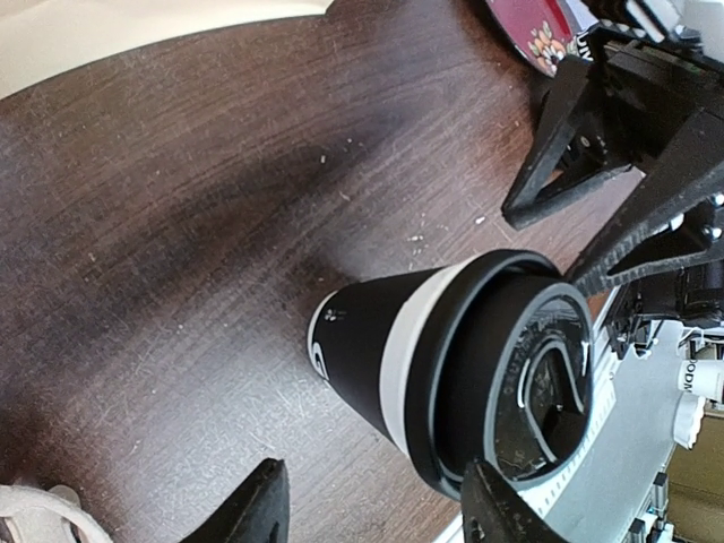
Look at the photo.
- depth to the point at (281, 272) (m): 0.19
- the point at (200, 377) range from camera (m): 0.17
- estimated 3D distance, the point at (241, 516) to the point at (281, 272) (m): 0.14
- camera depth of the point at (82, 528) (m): 0.10
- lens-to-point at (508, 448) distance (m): 0.11
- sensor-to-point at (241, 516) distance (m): 0.06
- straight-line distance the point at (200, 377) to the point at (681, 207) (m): 0.21
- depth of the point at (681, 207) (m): 0.09
